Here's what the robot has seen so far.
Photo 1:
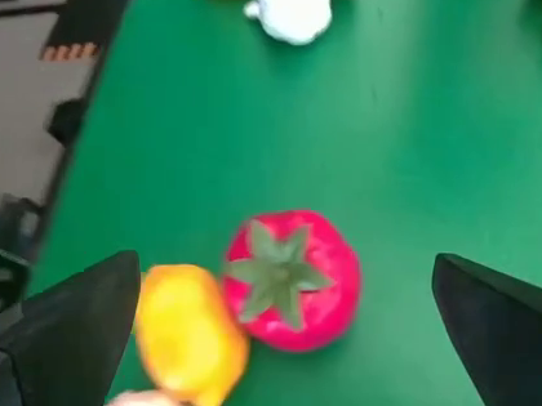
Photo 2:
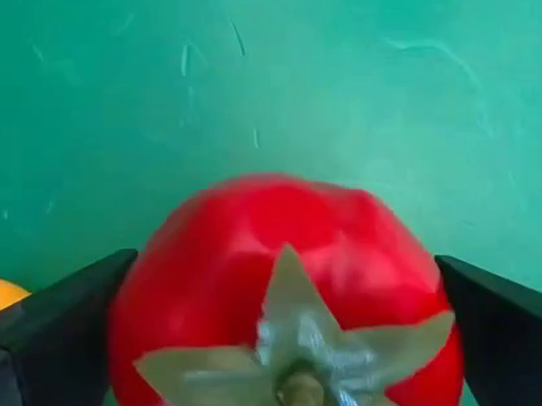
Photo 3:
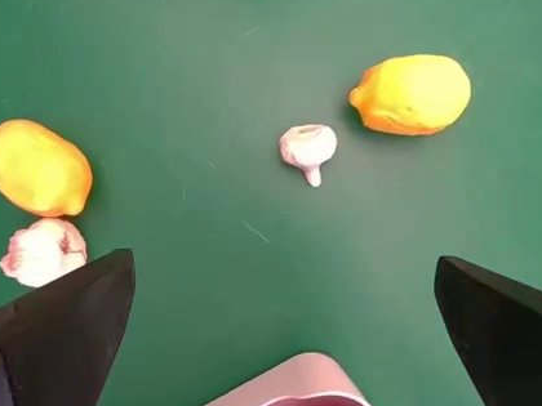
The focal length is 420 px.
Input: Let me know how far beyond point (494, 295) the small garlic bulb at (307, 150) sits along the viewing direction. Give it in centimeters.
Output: approximately 17 centimeters
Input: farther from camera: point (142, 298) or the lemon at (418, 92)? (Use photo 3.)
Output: point (142, 298)
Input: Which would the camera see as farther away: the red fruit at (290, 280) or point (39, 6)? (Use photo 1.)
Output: point (39, 6)
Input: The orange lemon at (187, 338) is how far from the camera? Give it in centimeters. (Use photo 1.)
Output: approximately 19 centimeters
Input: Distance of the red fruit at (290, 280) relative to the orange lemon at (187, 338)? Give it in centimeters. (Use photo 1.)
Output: approximately 6 centimeters
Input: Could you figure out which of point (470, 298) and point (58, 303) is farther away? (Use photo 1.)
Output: point (470, 298)
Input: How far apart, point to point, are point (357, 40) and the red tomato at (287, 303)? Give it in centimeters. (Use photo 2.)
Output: approximately 10 centimeters
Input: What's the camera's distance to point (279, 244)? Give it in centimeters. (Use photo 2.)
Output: approximately 7 centimeters
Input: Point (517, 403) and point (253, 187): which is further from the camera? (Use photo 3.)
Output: point (253, 187)
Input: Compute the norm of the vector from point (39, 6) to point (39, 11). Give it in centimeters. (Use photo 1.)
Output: approximately 4 centimeters
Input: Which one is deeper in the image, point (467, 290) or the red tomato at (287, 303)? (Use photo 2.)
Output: point (467, 290)
